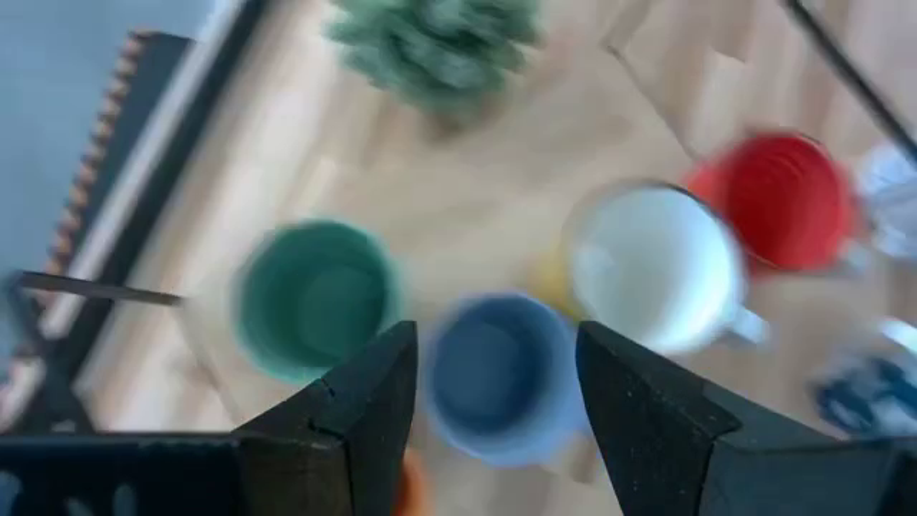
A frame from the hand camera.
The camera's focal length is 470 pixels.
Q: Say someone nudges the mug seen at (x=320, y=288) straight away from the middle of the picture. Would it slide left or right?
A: Left.
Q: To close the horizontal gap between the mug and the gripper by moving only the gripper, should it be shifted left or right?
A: Left.
